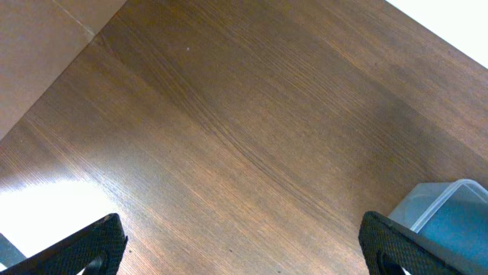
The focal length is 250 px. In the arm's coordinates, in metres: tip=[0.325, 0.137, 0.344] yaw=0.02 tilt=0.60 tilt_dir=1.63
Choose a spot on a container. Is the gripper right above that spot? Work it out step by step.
Container: pixel (446, 216)
Where the gripper would land: (248, 185)
Error right in the image ≈ 0.309 m
Error up in the image ≈ -0.042 m
Image right, in the arm's axes = (cos(yaw), sin(yaw)) = (cos(0.02), sin(0.02)) = (1.000, 0.020)
Image up, in the arm's axes = (-sin(yaw), cos(yaw)) = (-0.020, 1.000)
Move = error right × image right + error up × image up = 0.309 × (1.000, 0.020) + (-0.042) × (-0.020, 1.000) = (0.310, -0.036) m
Goal = tip + move = (0.325, 0.137) + (0.310, -0.036) = (0.635, 0.101) m
Length of the move = √(0.310² + (-0.036)²) = 0.312 m
Lined up (within 0.02 m)? 0.312 ≥ 0.02, so no
